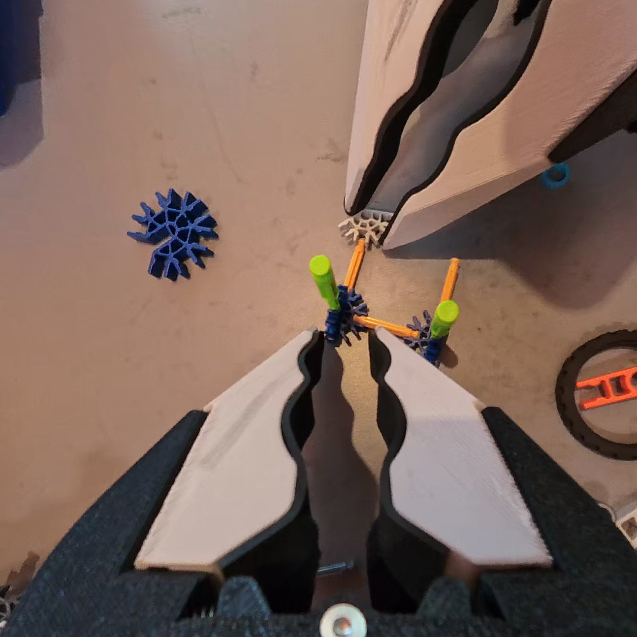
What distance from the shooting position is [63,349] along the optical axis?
0.603 feet

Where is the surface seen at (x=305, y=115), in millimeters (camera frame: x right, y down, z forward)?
(-3, -84, 184)

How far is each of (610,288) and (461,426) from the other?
0.099 meters

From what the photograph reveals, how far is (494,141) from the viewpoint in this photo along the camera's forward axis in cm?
11.2

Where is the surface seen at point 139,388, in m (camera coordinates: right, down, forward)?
(-0.074, 0.031, 0.172)

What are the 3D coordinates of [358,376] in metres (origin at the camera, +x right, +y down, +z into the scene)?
(0.017, 0.024, 0.152)

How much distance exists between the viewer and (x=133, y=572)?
0.195 ft

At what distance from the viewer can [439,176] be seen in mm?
125

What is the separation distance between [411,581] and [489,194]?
0.107 metres

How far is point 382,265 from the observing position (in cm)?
16.1

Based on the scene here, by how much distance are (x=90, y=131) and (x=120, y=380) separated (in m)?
0.117

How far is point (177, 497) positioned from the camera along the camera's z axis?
7.2cm

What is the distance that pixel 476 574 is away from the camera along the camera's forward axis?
0.055 metres

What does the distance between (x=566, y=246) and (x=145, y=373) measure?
0.175 m

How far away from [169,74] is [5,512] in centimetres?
20.6

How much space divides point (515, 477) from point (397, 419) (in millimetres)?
32

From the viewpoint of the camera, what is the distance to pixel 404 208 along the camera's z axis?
0.136 m

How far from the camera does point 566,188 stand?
15.2cm
